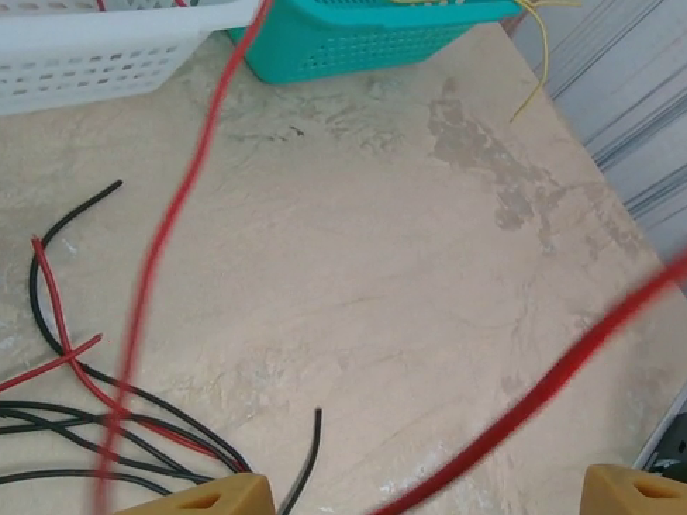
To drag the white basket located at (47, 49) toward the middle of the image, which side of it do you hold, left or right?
Right.

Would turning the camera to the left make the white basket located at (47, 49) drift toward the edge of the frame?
No.

